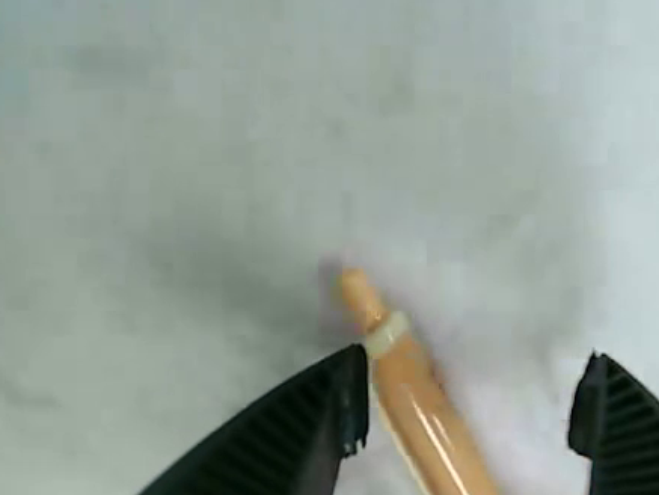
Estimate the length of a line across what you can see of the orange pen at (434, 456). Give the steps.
Physical size ~ 1.6 cm
Edge pixels: (412, 469), (473, 436)
Size in pixels = sqrt((473 - 412)**2 + (469 - 436)**2) = 69 px
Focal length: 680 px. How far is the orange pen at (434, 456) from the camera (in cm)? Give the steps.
Distance from the camera = focal length * physical size / size in pixels = 680 * 1.6 / 69 = 15.8 cm
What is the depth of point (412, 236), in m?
0.144
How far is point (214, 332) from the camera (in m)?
0.143
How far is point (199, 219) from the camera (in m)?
0.135
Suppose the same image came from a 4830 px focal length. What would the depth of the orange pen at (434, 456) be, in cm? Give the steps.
Distance from the camera = focal length * physical size / size in pixels = 4830 * 1.6 / 69 = 112.0 cm
